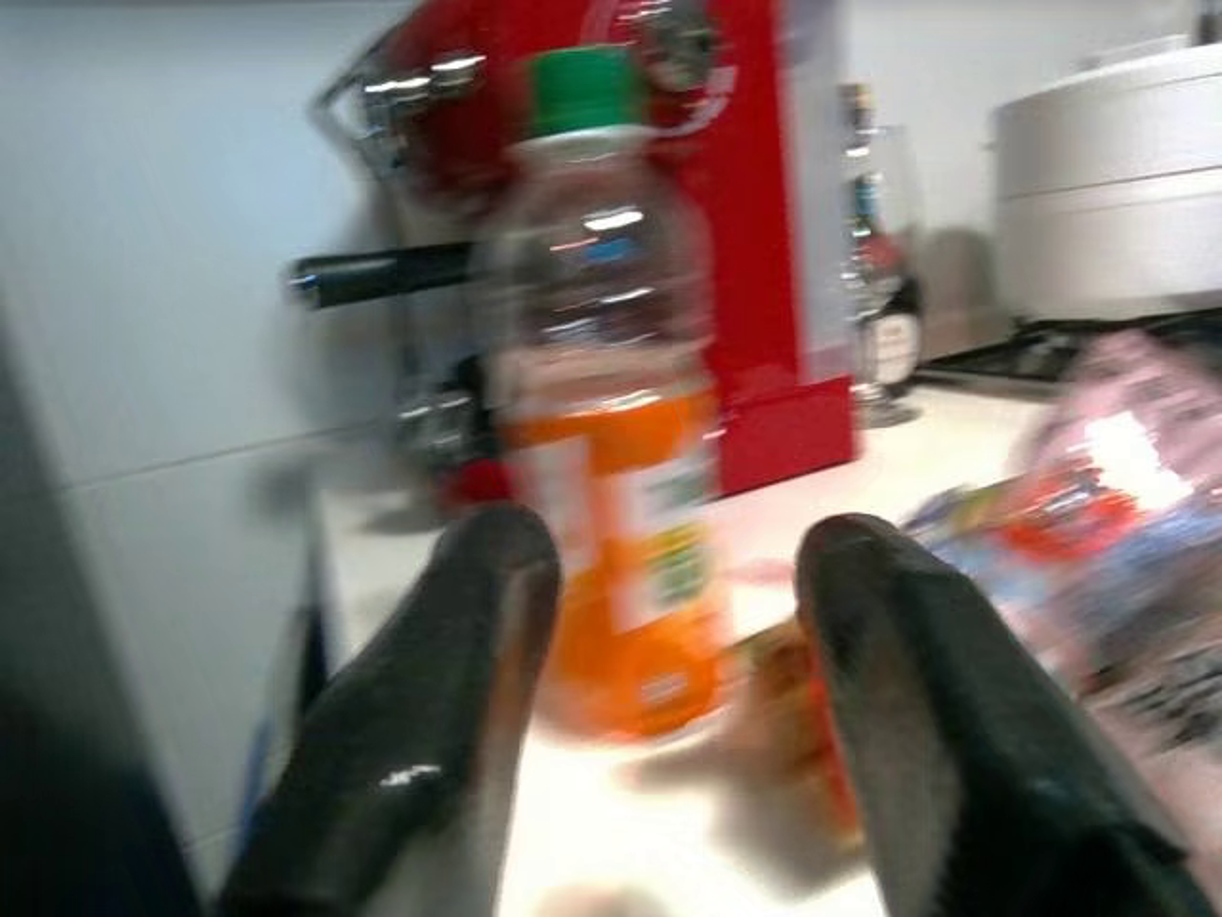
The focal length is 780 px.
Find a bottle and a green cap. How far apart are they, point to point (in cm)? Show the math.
Bottle: pixel (592, 256), depth: about 19.4 cm
Green cap: pixel (583, 86), depth: about 19.3 cm
Offset in the image plane: about 4.2 cm
Depth offset = 19.4 - 19.3 = 0.1 cm
Distance = sqrt(offset in the image plane^2 + depth offset^2) = sqrt(4.2^2 + 0.1^2) = 4.2 cm
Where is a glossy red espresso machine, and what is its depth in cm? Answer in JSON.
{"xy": [739, 71], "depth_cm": 38.8}
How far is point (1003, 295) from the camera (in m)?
0.626
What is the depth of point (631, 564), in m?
0.208
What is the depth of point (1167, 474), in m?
0.170
